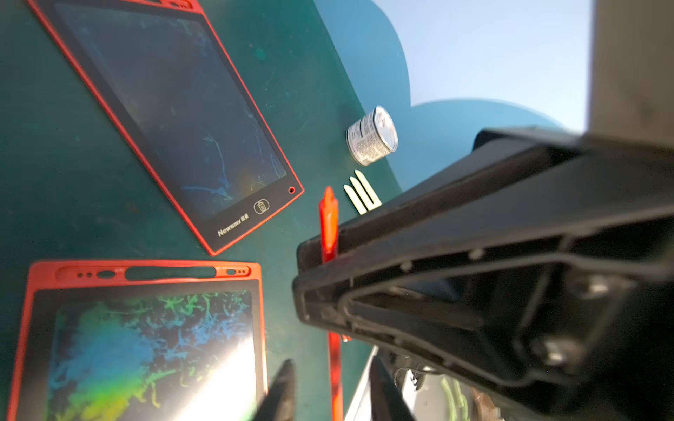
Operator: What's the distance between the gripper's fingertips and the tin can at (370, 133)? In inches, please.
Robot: 13.5 in.
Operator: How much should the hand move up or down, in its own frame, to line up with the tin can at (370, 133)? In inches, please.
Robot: Up 1.6 in.
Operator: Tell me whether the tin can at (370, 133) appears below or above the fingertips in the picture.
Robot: Above.
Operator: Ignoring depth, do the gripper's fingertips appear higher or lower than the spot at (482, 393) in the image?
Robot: Higher.
